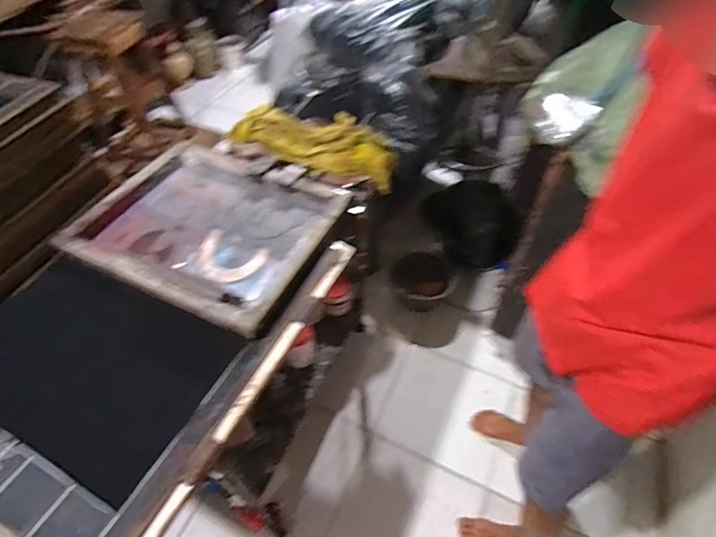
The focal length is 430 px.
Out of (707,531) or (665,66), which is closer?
(665,66)

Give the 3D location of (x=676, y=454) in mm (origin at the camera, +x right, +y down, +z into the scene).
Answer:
(971, 570, 1363)

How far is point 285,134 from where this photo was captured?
1286 millimetres

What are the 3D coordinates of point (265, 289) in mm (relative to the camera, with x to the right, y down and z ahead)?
(-207, 47, 939)

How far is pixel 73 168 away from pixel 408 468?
1388mm

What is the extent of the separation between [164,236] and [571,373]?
95.9 cm

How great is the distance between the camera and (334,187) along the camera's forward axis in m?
1.173

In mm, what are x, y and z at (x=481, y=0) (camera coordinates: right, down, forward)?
(513, -1120, 1814)

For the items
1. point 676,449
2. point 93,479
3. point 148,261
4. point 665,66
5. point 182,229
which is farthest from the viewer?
point 676,449

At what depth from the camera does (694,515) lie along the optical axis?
1.217 meters

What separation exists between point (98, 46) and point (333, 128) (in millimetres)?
1572

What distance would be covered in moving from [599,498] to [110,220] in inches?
62.17

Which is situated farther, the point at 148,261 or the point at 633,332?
the point at 148,261

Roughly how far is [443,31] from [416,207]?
0.765 m

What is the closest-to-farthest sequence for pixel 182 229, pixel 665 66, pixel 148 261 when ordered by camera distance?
pixel 665 66
pixel 148 261
pixel 182 229

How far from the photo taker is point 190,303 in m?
0.906

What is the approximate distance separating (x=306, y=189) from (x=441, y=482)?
1.029m

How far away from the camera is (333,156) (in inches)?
48.29

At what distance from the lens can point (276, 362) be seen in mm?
870

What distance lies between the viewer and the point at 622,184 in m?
0.654

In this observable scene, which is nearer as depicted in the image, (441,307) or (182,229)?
(182,229)

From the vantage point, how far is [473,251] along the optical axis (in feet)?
6.115

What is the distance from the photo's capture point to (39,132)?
41.36 inches
